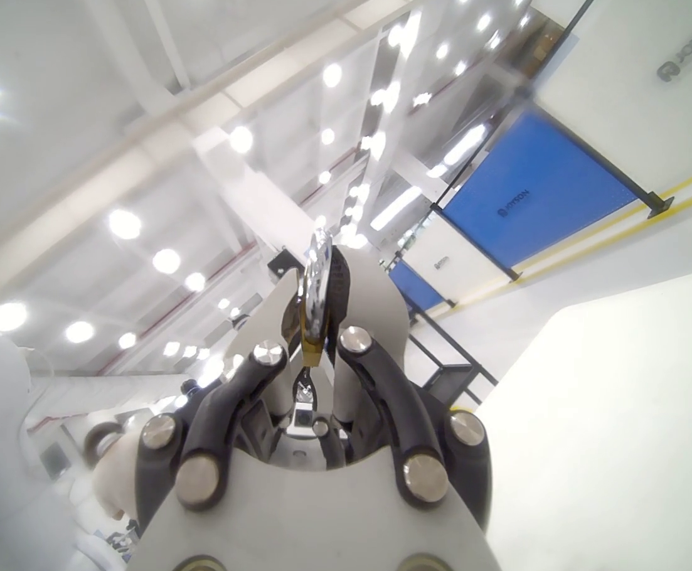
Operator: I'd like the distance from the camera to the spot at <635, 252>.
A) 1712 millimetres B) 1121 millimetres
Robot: A) 1712 millimetres
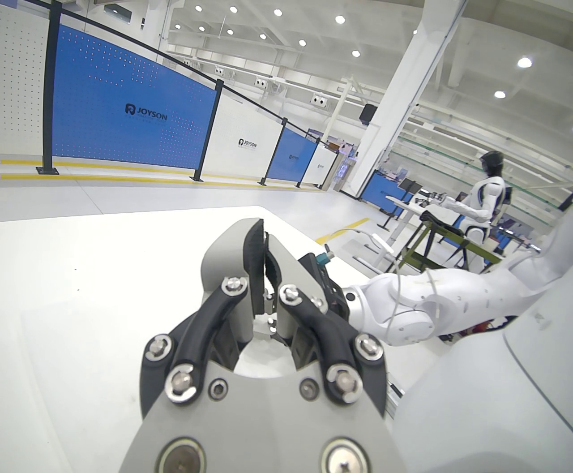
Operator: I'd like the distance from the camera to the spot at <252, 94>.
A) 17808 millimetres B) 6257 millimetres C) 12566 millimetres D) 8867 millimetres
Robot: B) 6257 millimetres
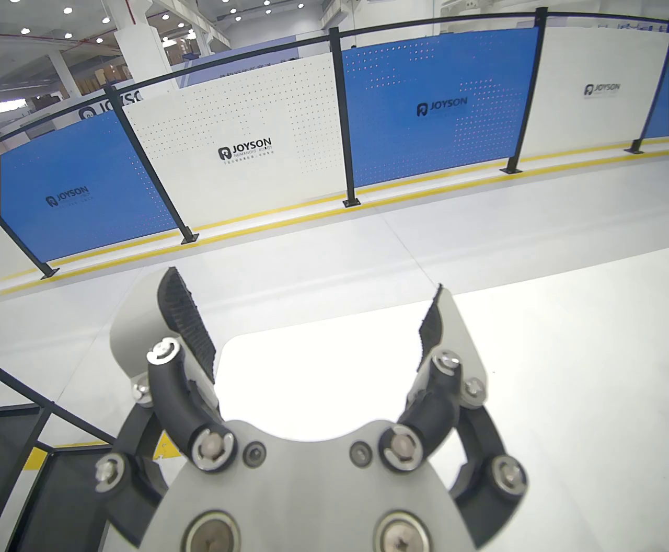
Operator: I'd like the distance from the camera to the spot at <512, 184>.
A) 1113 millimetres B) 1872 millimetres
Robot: B) 1872 millimetres
